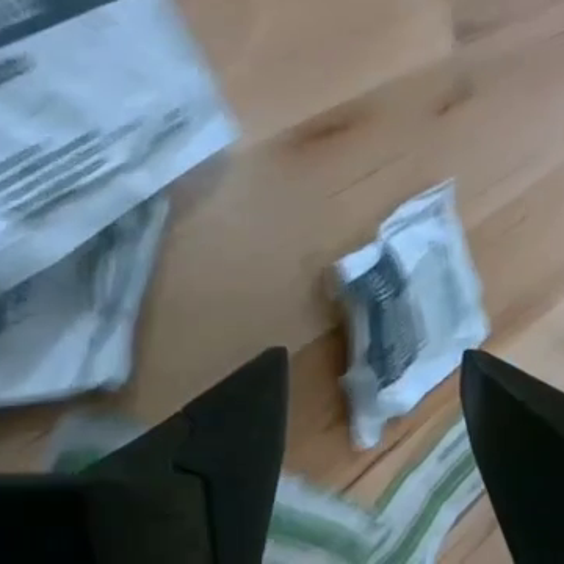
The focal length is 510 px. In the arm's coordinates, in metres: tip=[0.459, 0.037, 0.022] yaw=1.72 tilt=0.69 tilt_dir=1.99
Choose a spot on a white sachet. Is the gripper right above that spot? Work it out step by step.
White sachet: at (409, 282)
Where the gripper would land: (335, 360)
Gap right in the picture ≈ 0.020 m
Gap up in the picture ≈ 0.016 m
Picture right, in the arm's axes = (cos(yaw), sin(yaw)) = (cos(1.72), sin(1.72)) = (-0.149, 0.989)
Picture up, in the arm's axes = (-sin(yaw), cos(yaw)) = (-0.989, -0.149)
Move = gap right × picture right + gap up × picture up = 0.020 × (-0.149, 0.989) + 0.016 × (-0.989, -0.149) = (-0.019, 0.017) m
Target = tip + move = (0.459, 0.037) + (-0.019, 0.017) = (0.440, 0.054) m
Distance to move = √((-0.019)² + 0.017²) = 0.025 m
Lined up (within 0.02 m)? 0.025 ≥ 0.02, so no
